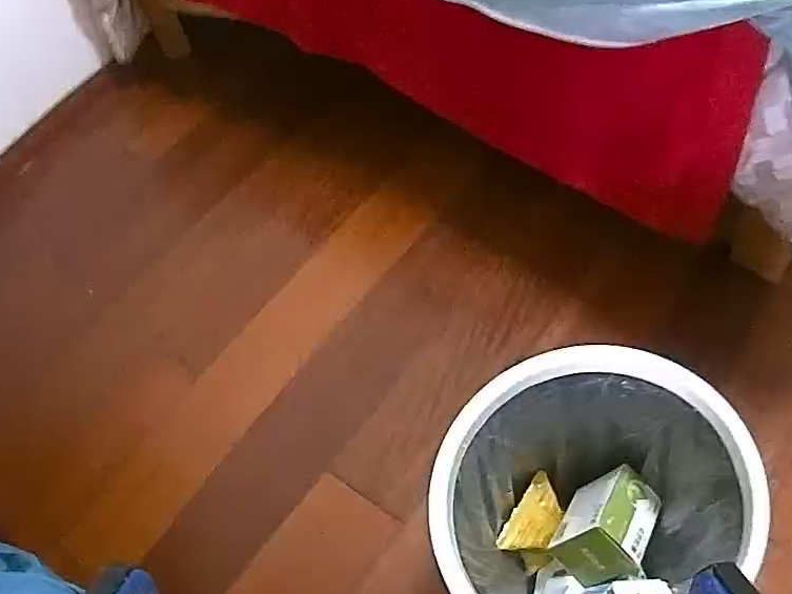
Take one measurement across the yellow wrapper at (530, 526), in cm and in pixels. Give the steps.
Real span ~ 7.4 cm
Endpoints: (516, 552), (552, 487)
Span in pixels = sqrt((552 - 516)**2 + (552 - 487)**2) = 74 px
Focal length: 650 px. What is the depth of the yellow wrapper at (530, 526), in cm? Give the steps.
Distance from the camera = focal length * real span / span in pixels = 650 * 7.4 / 74 = 65.0 cm
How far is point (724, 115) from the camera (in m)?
0.607
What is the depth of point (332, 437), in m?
0.807
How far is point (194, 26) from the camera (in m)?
1.423
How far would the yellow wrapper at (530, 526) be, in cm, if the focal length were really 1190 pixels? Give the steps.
Distance from the camera = focal length * real span / span in pixels = 1190 * 7.4 / 74 = 119.0 cm
